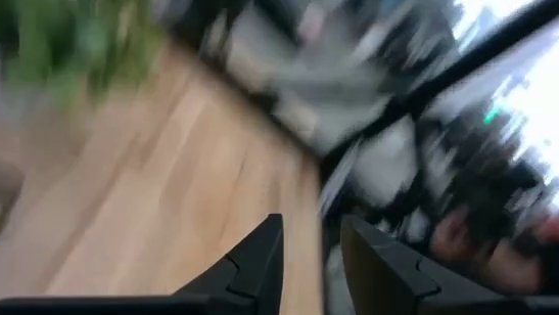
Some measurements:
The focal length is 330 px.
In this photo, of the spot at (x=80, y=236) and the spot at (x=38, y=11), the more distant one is the spot at (x=80, y=236).
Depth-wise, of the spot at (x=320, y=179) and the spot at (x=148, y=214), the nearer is the spot at (x=148, y=214).
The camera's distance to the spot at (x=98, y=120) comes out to 14.5 in.
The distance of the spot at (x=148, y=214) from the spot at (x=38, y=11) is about 8.1 in.
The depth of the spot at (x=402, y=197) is 30.2 in.
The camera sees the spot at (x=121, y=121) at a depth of 15.5 in.
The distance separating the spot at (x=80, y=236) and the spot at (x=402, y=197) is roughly 26.3 in.
